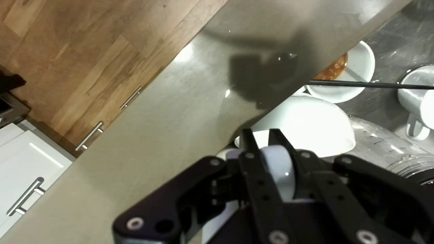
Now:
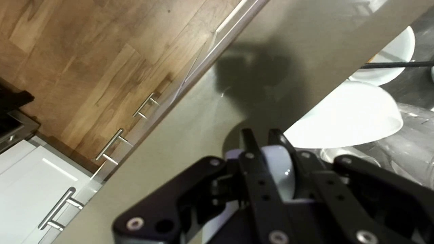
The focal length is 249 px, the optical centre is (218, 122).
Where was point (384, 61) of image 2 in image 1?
[346, 79]
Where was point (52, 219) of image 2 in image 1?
[20, 206]
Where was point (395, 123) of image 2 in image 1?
[349, 142]
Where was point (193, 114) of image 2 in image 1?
[140, 121]
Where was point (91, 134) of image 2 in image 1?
[81, 122]
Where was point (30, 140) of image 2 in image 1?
[19, 124]
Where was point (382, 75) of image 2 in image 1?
[345, 92]
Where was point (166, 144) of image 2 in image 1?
[114, 147]
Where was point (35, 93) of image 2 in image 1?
[27, 78]
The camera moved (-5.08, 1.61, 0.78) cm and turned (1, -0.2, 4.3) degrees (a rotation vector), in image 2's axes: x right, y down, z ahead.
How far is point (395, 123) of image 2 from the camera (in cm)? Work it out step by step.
Same point in image 1: (349, 142)
Lens distortion: small
Without the rotation = (349, 142) rotated by (-1, 0.2, -4.3) degrees = (352, 136)
Shift in x = 352 - 395 = -43 px
Pixels from centre = 352 - 218 = 134 px
Depth = (focal length × move right - pixels from centre × move ahead) / shift = (249 × (-5.08) - 134 × 0.78) / (-43) = (-1264.92 - 104.52) / (-43) = -1369.44 / (-43) = 31.8 cm
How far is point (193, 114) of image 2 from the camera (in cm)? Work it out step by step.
Same point in image 1: (140, 121)
Lens distortion: small
Without the rotation = (140, 121) rotated by (-1, 0.2, -4.3) degrees = (141, 131)
Shift in x = 141 - 193 = -52 px
Pixels from centre = 141 - 218 = -77 px
Depth = (focal length × move right - pixels from centre × move ahead) / shift = (249 × (-5.08) - (-77) × 0.78) / (-52) = (-1264.92 - (-60.06)) / (-52) = -1204.86 / (-52) = 23.2 cm
